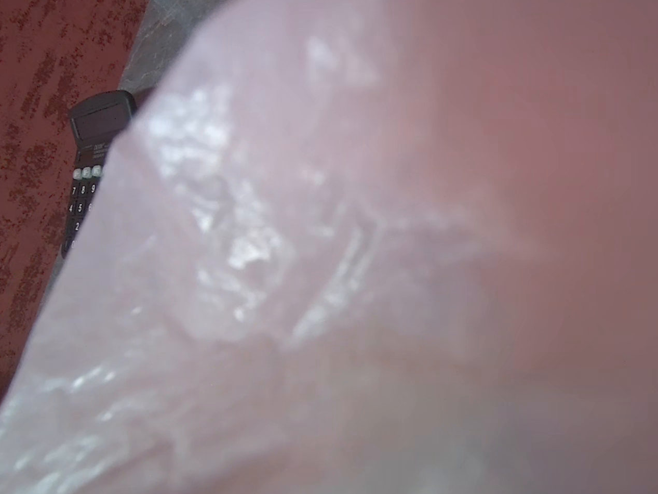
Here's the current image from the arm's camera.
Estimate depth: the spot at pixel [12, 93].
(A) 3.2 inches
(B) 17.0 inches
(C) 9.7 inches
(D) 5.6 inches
B
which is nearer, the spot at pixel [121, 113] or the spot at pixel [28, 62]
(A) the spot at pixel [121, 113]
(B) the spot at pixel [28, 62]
A
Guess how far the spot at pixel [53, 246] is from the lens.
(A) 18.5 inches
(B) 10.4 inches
A
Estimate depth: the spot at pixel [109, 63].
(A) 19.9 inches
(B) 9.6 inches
A
